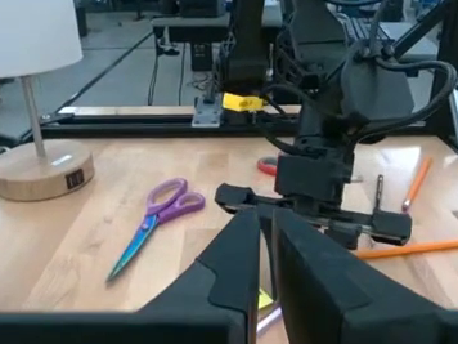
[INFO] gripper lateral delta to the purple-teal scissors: 7.0 centimeters to the left
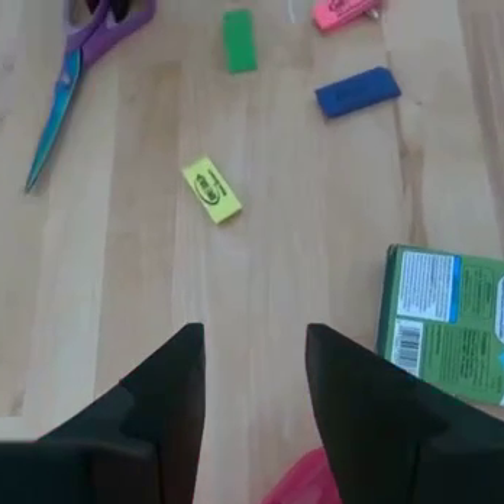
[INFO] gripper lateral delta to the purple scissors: 9.8 centimeters to the left
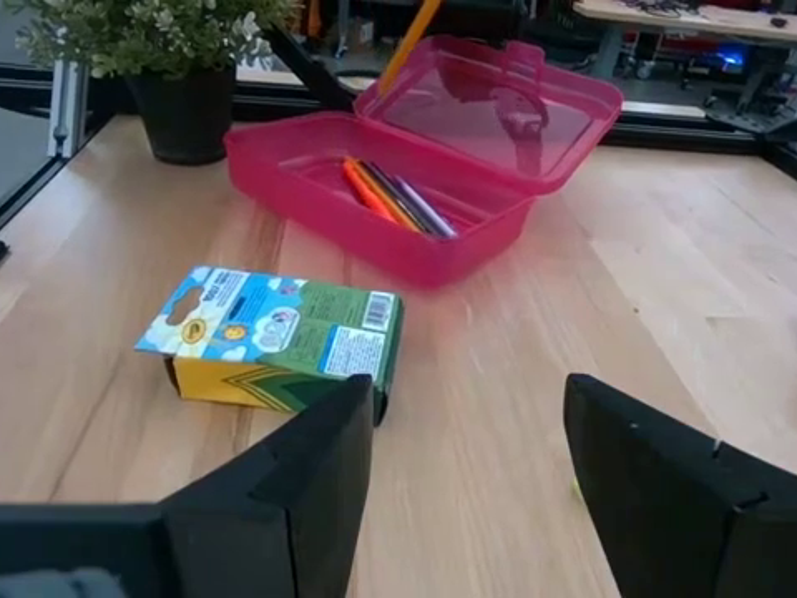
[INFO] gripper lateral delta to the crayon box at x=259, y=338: 8.4 centimeters to the left
